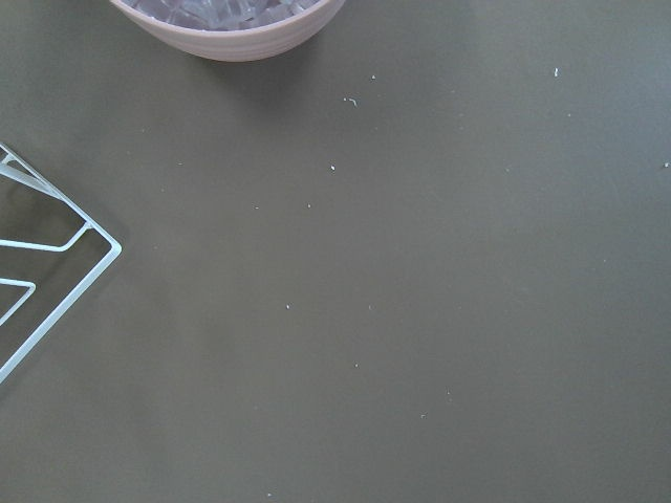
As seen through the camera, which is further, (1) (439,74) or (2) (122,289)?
(1) (439,74)

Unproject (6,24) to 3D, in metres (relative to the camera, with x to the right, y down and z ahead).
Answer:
(-0.253, -0.177, 0.371)

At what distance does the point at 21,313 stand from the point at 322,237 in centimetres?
22.2

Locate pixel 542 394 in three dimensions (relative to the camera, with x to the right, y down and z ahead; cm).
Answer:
(15.2, 10.3, 35.8)

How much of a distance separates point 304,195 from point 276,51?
0.101 metres

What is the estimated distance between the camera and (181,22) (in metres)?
0.321

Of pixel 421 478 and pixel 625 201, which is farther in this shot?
pixel 625 201

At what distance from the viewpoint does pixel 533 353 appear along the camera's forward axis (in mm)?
361

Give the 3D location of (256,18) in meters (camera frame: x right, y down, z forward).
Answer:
(-0.054, -0.159, 0.328)

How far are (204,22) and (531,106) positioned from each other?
25.1cm

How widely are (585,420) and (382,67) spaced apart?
1.007 ft

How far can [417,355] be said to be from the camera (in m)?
0.357

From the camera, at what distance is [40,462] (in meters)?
0.336

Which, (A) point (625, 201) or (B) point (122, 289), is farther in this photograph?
(A) point (625, 201)

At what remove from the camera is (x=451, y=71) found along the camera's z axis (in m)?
0.384

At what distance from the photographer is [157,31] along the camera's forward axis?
292mm

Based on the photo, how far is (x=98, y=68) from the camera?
371 millimetres

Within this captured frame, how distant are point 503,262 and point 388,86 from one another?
162 mm

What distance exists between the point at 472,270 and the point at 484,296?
0.068 feet

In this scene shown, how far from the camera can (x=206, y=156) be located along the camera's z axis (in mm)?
367

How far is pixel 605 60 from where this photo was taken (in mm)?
392
